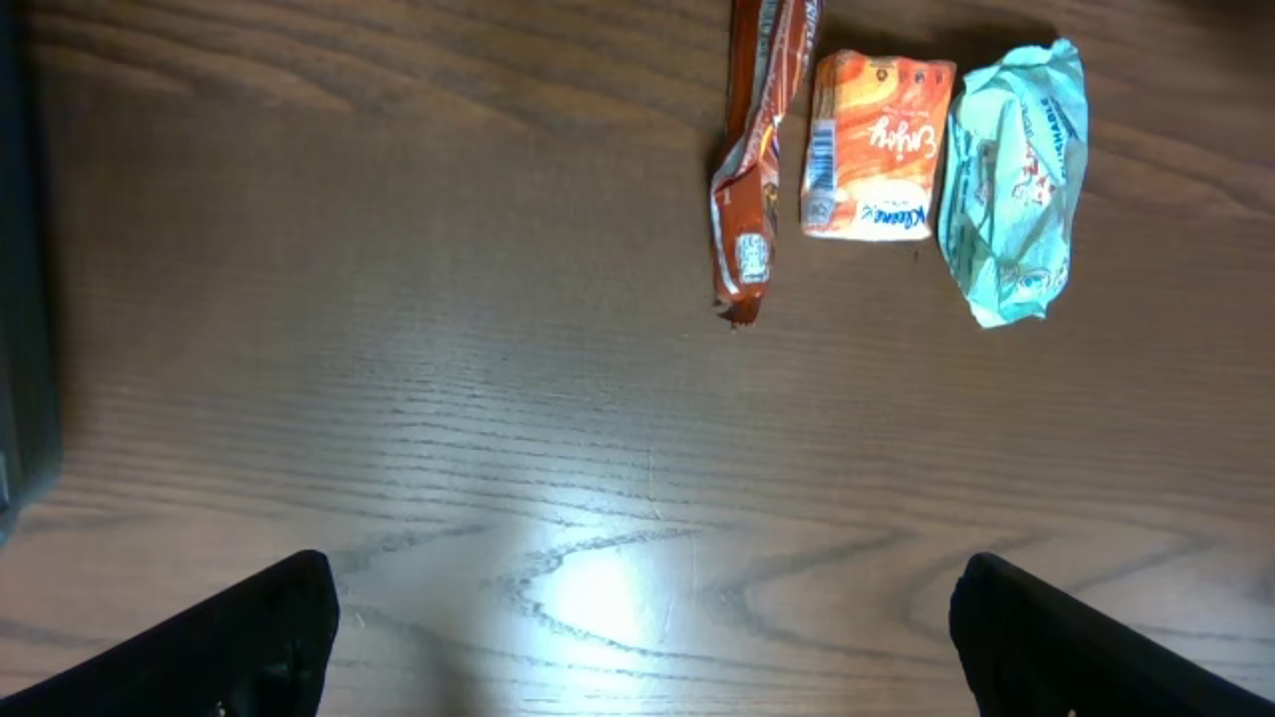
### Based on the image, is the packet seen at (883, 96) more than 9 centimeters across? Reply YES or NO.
NO.

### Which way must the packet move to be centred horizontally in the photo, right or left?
Left.

